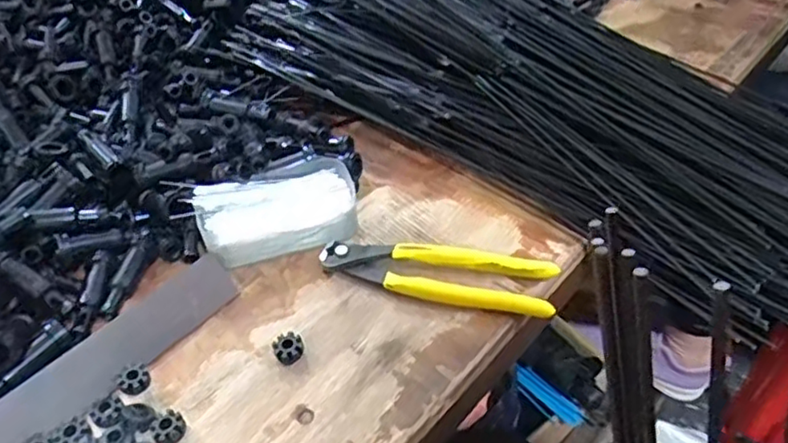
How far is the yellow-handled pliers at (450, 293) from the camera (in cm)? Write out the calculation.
Edge pixels: (322, 267), (546, 301)
Real span across the view ≈ 16.2 cm
Span in pixels = √((546 − 322)² + (301 − 267)²) = 227 px
Focal length ≈ 640 px
Depth = focal length × real span ÷ span in pixels = 640 × 16.2 ÷ 227 = 45.7 cm
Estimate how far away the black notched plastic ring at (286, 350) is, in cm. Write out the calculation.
Edge pixels: (288, 331), (288, 366)
Real span across the view ≈ 2.2 cm
Span in pixels = 366 − 331 = 35 px
Depth = focal length × real span ÷ span in pixels = 640 × 2.2 ÷ 35 = 40.2 cm
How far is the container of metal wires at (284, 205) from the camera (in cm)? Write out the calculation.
Edge pixels: (197, 228), (356, 188)
Real span across the view ≈ 12.8 cm
Span in pixels = √((356 − 197)² + (228 − 188)²) = 164 px
Depth = focal length × real span ÷ span in pixels = 640 × 12.8 ÷ 164 = 50.0 cm
